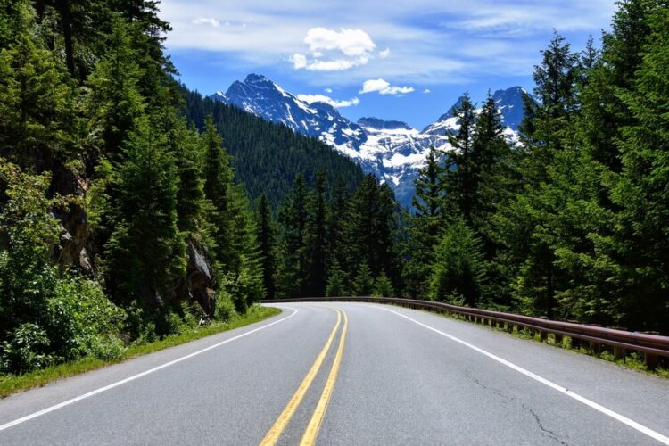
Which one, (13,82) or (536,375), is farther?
(13,82)

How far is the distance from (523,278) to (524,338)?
9.40 metres

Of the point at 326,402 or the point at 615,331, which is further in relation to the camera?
the point at 615,331

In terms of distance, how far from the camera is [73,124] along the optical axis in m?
14.7

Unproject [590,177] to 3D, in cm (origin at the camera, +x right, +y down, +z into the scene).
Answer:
(995, -179, 1712)

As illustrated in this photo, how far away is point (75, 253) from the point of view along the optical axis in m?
14.5

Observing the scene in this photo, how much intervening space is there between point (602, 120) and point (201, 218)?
2469 centimetres

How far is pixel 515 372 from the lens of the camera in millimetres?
8680

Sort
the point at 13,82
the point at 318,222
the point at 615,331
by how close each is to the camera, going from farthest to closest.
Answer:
the point at 318,222 > the point at 13,82 > the point at 615,331

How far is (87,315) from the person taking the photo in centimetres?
1184

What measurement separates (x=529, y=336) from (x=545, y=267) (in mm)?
8683

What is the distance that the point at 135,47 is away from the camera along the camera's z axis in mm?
27156

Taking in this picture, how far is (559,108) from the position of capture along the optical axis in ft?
95.5

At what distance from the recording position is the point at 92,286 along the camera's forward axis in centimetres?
1401

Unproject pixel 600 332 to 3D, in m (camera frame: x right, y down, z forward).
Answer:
(6.54, 2.69, 10.81)

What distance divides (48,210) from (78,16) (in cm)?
1423

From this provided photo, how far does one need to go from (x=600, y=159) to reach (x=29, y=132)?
2040cm

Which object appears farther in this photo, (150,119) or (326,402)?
(150,119)

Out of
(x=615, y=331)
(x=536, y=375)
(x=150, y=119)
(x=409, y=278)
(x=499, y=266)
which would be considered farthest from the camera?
(x=409, y=278)

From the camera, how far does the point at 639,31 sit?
18375 mm

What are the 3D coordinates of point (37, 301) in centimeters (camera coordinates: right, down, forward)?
(-671, 177, 996)

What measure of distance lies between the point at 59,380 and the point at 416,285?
193 ft

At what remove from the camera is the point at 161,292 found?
788 inches
